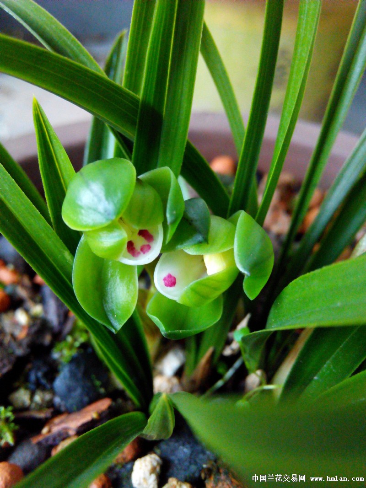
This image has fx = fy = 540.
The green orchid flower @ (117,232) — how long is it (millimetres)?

34

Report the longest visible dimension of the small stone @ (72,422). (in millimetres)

26

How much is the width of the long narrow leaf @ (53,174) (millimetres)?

8

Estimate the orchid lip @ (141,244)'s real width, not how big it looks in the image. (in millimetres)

12

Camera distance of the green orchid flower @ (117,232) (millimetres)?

112

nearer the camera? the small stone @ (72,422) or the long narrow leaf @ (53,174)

long narrow leaf

